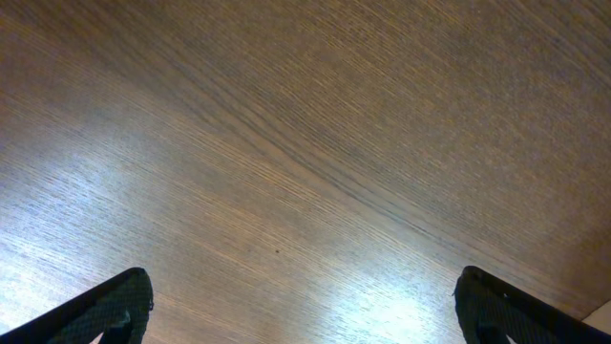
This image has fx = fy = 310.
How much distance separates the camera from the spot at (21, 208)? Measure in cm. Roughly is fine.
26cm
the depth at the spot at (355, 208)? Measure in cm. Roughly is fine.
25cm
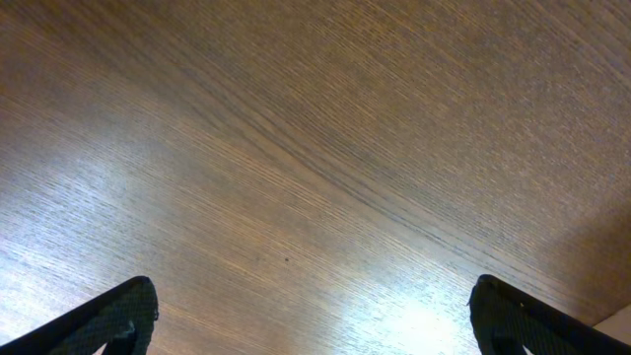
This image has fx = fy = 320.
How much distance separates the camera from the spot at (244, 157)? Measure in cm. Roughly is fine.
24cm
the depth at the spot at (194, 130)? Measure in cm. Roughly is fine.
23cm
